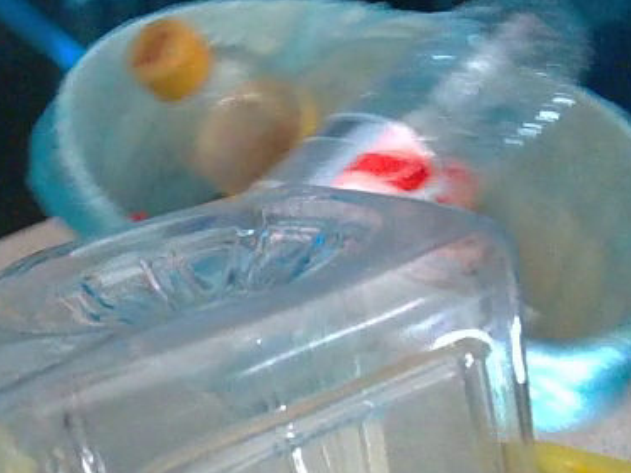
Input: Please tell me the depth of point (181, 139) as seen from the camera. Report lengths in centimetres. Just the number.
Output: 31.7
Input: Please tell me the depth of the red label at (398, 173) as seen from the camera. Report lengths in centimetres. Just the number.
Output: 25.3
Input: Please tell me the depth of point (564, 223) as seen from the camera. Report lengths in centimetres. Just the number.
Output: 34.4
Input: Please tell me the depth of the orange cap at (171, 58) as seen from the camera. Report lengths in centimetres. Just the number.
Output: 25.4
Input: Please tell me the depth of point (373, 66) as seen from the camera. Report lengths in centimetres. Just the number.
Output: 38.9
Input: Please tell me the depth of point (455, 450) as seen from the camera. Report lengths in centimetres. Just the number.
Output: 6.6
